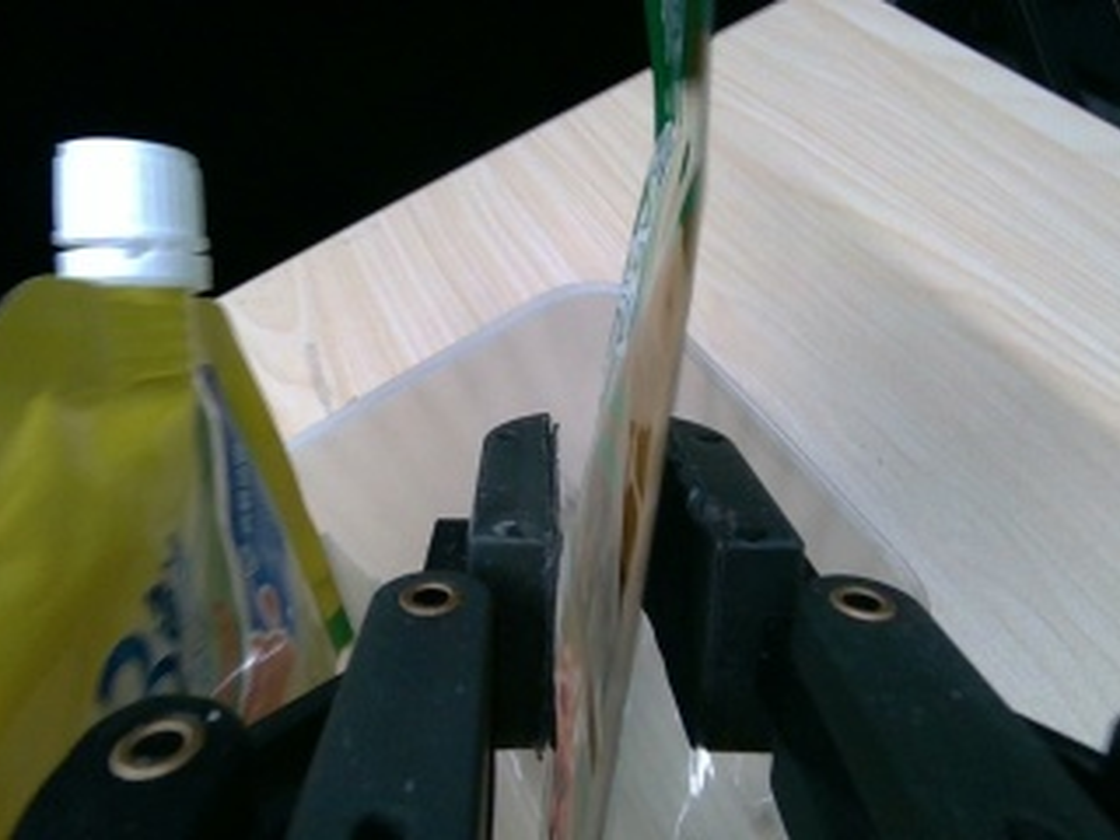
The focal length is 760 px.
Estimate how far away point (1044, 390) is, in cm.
26.7
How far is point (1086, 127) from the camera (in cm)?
32.5
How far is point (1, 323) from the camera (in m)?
0.09
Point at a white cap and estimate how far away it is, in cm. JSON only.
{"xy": [124, 183], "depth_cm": 11.3}
